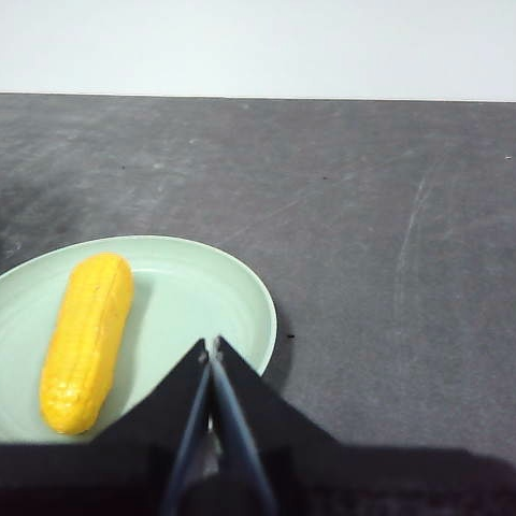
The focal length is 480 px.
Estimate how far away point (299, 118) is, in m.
0.664
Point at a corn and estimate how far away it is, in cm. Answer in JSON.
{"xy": [77, 371], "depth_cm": 24.5}
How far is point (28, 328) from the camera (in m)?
0.321
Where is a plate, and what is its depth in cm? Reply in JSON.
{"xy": [195, 292], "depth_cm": 34.0}
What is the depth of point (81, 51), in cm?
79.9
